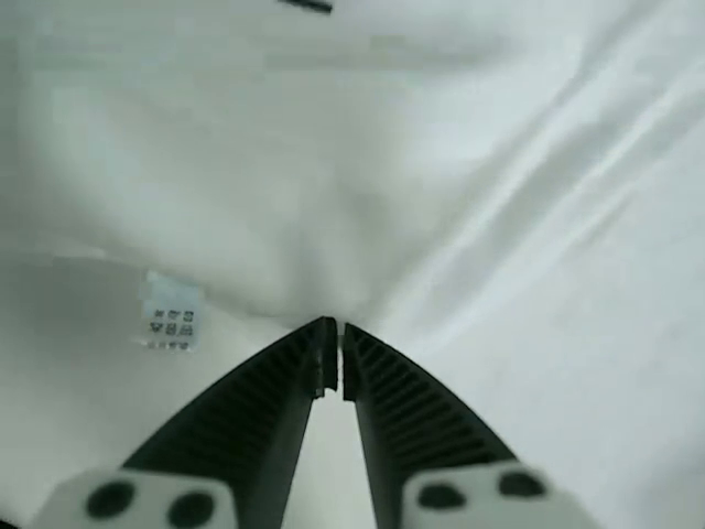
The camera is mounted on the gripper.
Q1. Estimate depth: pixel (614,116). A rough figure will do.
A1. Looks like 0.13 m.

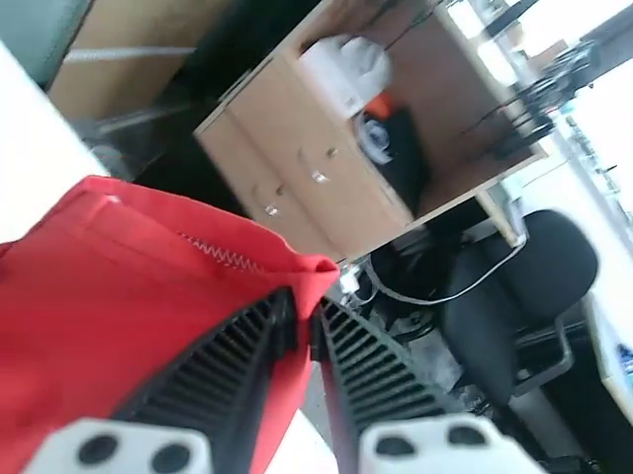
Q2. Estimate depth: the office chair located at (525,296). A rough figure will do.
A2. Looks like 1.74 m.

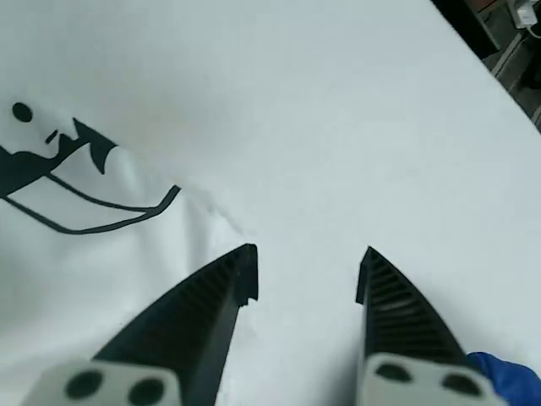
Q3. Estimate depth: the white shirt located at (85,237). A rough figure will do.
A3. Looks like 0.19 m.

